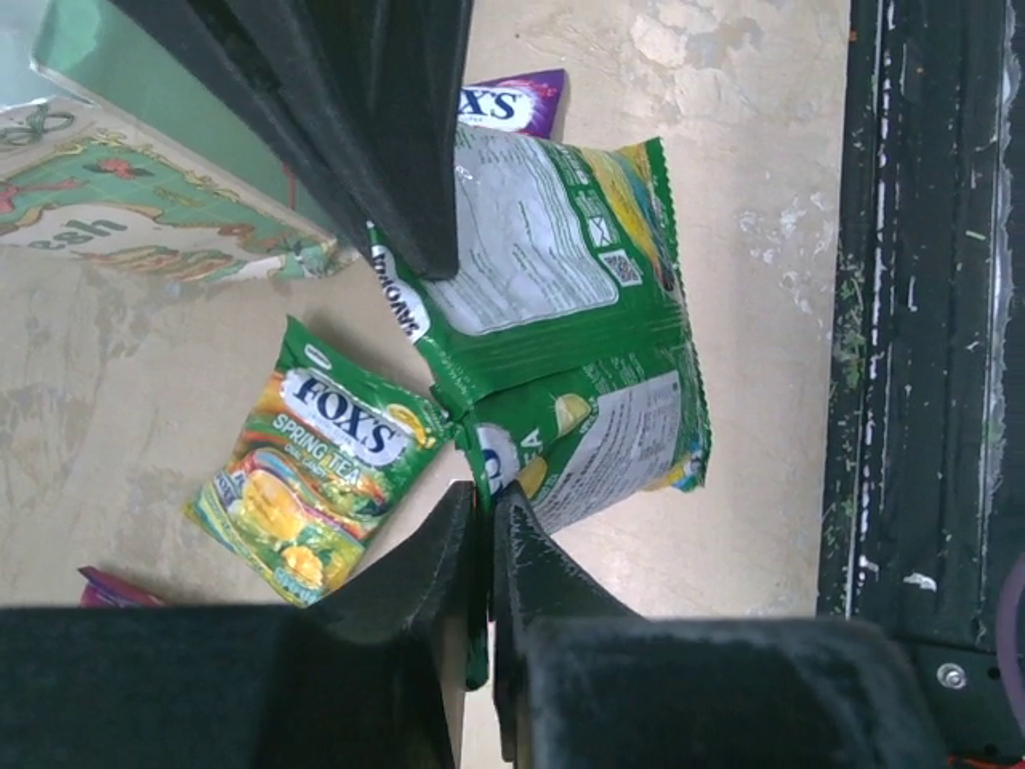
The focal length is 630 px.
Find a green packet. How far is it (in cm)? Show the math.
Pixel: (337, 441)
Edge pixels: (254, 568), (372, 373)
Span in the image = √((372 - 254)² + (568 - 373)²) = 228 px
True span ≈ 14.8 cm
Distance from the camera = focal length × true span / span in the image = 630 × 14.8 / 228 = 40.9 cm
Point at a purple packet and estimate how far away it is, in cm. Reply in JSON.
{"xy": [521, 103], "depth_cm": 39.6}
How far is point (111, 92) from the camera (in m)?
0.221
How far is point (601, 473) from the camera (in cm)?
17.3
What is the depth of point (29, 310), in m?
0.497
